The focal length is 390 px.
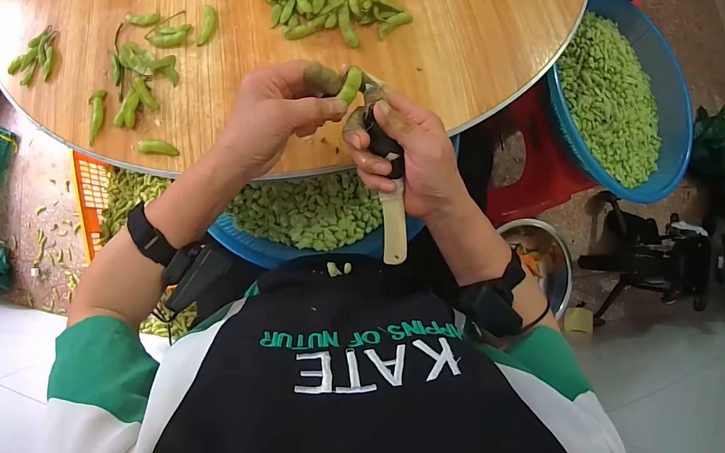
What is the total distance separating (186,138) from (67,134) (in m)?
0.167

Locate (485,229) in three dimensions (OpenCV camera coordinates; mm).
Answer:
(118, 5, 357)

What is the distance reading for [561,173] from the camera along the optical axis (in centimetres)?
71.7

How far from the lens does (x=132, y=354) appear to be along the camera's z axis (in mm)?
259

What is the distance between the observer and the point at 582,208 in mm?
1268

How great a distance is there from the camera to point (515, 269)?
369mm

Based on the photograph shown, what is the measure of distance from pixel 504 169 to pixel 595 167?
64.8 centimetres

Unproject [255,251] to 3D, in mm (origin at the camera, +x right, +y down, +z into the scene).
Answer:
(-144, 36, 514)

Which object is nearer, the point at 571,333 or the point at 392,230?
the point at 392,230

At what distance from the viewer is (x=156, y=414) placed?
0.600ft

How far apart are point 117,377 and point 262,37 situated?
14.65 inches

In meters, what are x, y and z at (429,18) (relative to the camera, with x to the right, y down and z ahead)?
(0.089, -0.241, 0.407)

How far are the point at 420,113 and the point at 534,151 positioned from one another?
1.802 ft

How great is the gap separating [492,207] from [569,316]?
0.541 m

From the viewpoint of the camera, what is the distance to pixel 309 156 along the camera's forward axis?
0.388 meters

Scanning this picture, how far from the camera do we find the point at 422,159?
30.8 cm

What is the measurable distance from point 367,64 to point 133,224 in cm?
29.5

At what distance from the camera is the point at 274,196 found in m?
0.565

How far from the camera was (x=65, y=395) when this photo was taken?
0.634 ft
